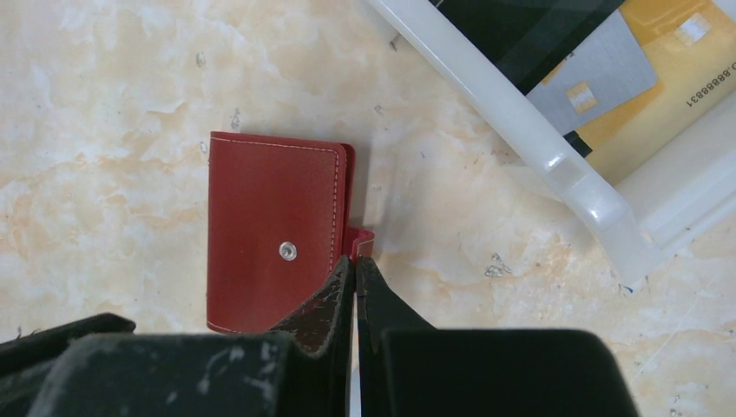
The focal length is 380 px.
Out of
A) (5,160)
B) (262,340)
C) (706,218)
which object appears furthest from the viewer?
(5,160)

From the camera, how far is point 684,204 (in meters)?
0.12

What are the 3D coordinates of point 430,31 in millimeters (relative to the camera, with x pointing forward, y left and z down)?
(101, -17, -48)

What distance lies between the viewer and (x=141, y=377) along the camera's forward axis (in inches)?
1.23

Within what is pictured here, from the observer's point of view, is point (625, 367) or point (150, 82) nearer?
point (625, 367)

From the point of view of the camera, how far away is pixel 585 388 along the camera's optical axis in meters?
0.03

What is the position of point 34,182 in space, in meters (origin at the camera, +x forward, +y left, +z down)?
(0.239, 0.215, -0.019)

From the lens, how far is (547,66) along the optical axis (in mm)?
154

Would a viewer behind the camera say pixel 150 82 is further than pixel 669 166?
Yes

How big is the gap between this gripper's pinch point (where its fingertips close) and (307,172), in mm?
46

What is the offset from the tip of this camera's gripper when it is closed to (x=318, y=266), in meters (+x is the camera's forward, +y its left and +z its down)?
(0.021, 0.018, 0.005)

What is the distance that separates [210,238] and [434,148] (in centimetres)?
11.9

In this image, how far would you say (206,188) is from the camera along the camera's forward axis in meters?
0.21

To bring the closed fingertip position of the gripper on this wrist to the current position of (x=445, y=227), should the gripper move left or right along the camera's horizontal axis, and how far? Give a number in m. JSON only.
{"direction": "right", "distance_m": 0.042}

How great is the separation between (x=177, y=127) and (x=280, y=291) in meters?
0.11

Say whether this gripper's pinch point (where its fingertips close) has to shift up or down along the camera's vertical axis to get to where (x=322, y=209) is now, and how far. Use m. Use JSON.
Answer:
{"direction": "up", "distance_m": 0.021}

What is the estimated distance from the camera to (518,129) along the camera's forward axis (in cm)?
9.9

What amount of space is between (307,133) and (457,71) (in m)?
0.11

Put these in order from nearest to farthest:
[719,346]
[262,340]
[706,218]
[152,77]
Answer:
1. [262,340]
2. [706,218]
3. [719,346]
4. [152,77]

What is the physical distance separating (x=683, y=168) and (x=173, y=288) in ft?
0.83

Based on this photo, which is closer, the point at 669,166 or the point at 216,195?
the point at 669,166

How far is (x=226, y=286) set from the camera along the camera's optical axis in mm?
187

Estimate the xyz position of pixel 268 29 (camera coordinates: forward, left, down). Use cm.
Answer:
(19.3, 5.1, -9.4)

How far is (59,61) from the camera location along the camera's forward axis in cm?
22.4

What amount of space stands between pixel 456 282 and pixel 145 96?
20.1 centimetres

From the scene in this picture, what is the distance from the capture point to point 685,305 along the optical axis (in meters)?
0.17

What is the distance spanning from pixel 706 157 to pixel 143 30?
268 millimetres
